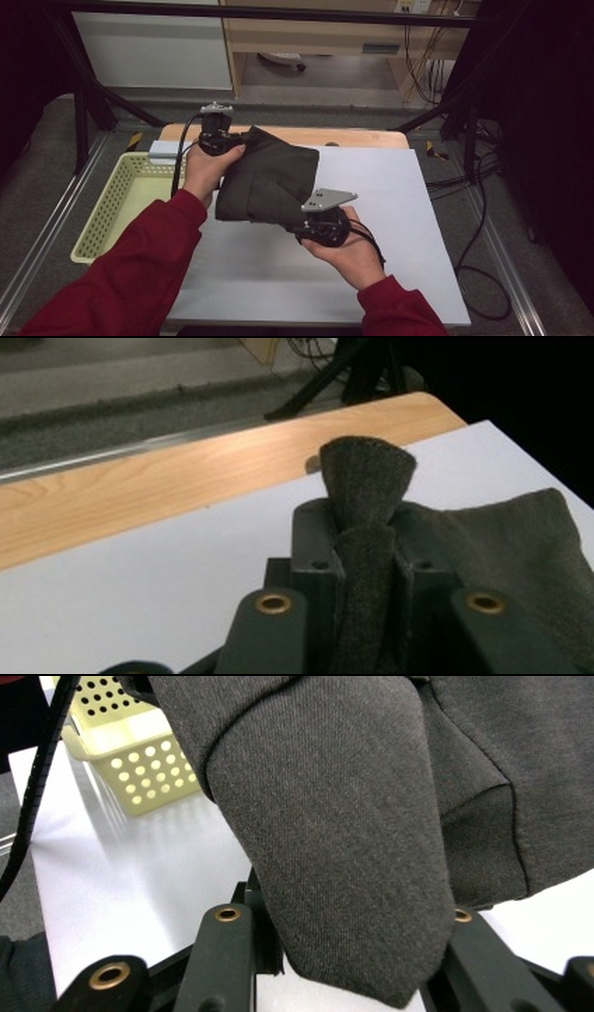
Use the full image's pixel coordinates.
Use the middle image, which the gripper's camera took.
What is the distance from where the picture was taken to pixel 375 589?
8.7cm

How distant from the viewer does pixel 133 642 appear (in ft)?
0.901

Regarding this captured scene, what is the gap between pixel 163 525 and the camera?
33.9 cm

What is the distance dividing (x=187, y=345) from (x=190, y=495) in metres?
1.429

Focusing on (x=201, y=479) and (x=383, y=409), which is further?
(x=383, y=409)

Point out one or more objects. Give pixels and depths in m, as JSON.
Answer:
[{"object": "garment", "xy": [366, 501], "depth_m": 0.100}]

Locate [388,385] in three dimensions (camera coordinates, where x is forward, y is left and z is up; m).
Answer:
(1.487, -0.317, 0.415)

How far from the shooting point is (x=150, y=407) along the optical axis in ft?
4.499

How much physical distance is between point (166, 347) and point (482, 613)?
5.659 ft

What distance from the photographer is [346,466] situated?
105 mm

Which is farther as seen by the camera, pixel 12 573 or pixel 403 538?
pixel 12 573

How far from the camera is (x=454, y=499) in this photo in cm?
44.0

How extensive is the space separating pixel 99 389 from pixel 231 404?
0.410 meters

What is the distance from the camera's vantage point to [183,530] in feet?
1.114

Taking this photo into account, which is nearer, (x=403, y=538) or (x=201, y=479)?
(x=403, y=538)

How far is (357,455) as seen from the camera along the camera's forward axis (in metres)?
0.106

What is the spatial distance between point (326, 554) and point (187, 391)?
4.856ft

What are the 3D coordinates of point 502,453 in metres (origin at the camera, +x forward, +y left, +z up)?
(0.517, -0.249, 0.064)
